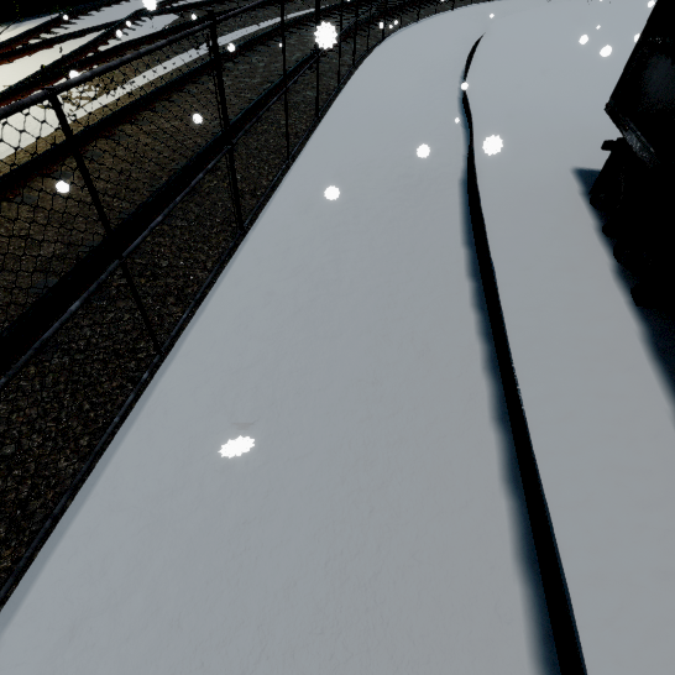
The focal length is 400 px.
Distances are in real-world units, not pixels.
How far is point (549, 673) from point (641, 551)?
2.97ft

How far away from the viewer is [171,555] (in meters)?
2.41

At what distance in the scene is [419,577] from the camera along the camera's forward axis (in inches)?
108

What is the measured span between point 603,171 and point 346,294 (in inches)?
160

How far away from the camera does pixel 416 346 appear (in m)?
4.18

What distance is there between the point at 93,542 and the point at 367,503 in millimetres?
1849

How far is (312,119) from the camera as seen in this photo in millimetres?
7583

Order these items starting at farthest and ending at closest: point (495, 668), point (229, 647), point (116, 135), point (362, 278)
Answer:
point (116, 135) → point (362, 278) → point (495, 668) → point (229, 647)

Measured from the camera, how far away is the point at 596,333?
12.3 feet

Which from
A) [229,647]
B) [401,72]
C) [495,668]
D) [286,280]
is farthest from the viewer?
[401,72]

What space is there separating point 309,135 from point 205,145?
210 cm

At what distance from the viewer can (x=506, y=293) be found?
4.08m

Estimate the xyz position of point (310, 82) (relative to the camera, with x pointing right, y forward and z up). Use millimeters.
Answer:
(-623, 8975, 5865)

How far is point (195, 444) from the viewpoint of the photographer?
292 centimetres

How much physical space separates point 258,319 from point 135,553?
2130mm

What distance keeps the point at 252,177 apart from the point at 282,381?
3.71 meters

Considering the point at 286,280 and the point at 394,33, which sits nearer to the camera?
the point at 286,280

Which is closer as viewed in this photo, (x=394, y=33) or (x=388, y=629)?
(x=388, y=629)

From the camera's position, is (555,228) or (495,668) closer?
(495,668)

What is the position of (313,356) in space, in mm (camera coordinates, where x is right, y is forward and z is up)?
(-228, 3645, -176)

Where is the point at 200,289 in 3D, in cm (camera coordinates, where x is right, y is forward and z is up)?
(-140, 399, 49)

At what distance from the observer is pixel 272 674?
7.29ft

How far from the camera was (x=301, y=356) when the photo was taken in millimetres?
3609
